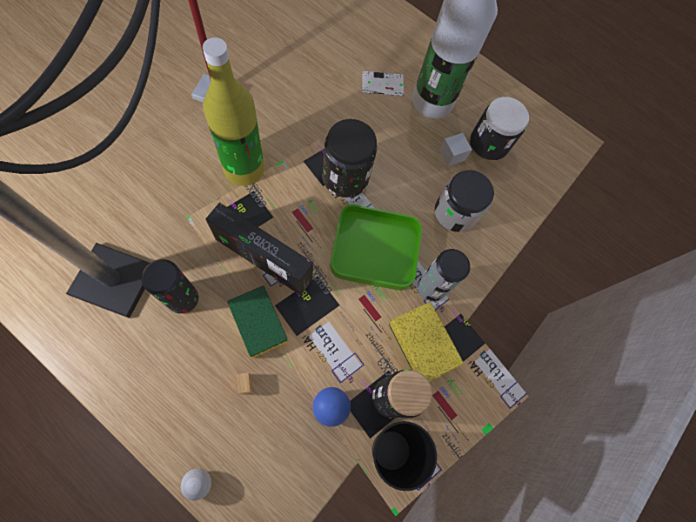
Check whether the jar @ column 464, row 201 lies at a greater depth than the can @ column 170, row 286.

Yep.

What depth would a depth sensor at the camera report for the spot at column 404, row 429?

69.7 cm.

From the camera, how far is the block @ column 244, row 383?

72.6 cm.

Estimate the camera's range to the spot at column 81, row 245.

64.3 cm.

Is the spot at column 524, row 189 less than 180 cm away from where the picture was taken?

Yep.

Report the depth value at the spot at column 136, row 137.

87.8 cm.

From the camera, how far is the spot at column 525, row 112?

85.4 cm.

Checking: how far is the spot at column 141, row 265 from my camera right now?

78.5 cm.

